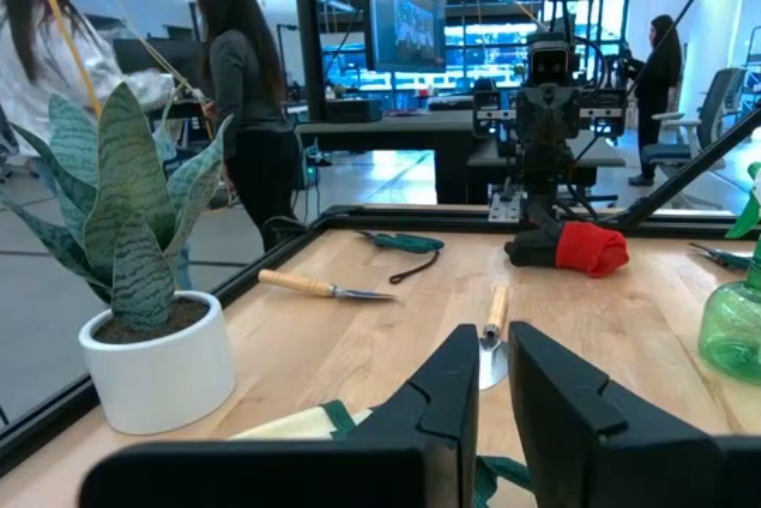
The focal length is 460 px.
Input: Which of the bottle at (760, 305) and the bag at (309, 422) is the closer one to the gripper's fingertips? Format: JSON
Output: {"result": "bag"}
Input: Can you tell me if the trowel at (493, 325) is right or left of the bag at (309, 422) in this shot? Format: JSON
Output: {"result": "right"}
Input: relative to the camera, is the trowel at (493, 325) farther or closer than the bag at (309, 422)? Format: JSON
Output: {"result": "farther"}
Input: With respect to the picture, does the trowel at (493, 325) head down or up to reach the bag at (309, 422)? Format: JSON
Output: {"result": "down"}
